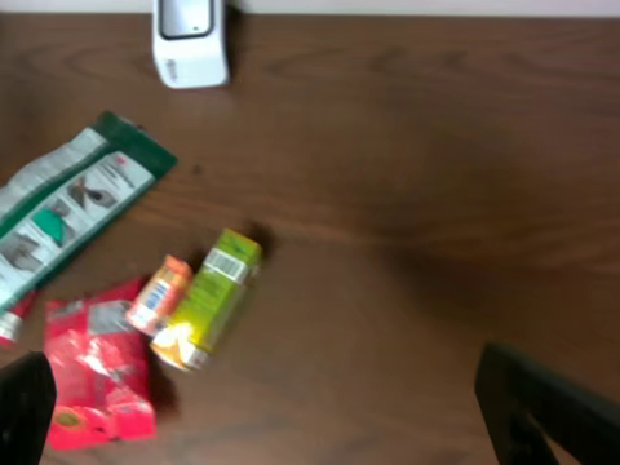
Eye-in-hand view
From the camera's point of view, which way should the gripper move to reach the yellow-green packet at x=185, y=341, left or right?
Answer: left
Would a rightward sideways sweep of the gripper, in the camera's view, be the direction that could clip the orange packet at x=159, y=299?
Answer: no
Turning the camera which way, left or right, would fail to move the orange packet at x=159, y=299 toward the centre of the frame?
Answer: right
